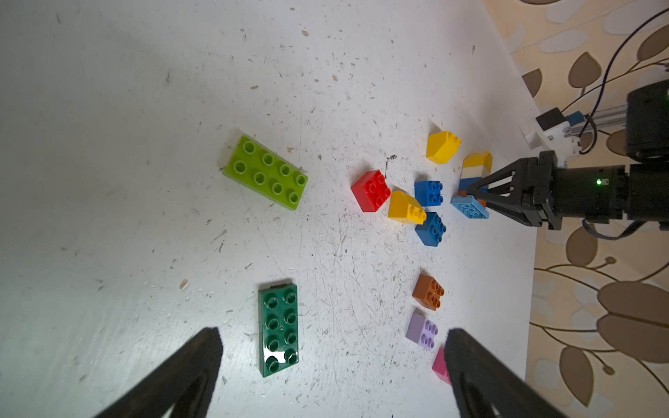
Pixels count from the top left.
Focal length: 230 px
How much distance separates the camera from the point at (444, 186)? -> Around 35.7 centimeters
How much distance separates the camera from the lime brick at (266, 171)? -> Around 18.6 centimeters
How much distance separates the camera from the dark green plate at (279, 329)? -> Around 19.2 centimeters
How much distance separates the camera from the point at (247, 156)? -> Around 17.9 centimeters
How much distance separates the camera from the point at (603, 370)? -> Around 51.8 centimeters
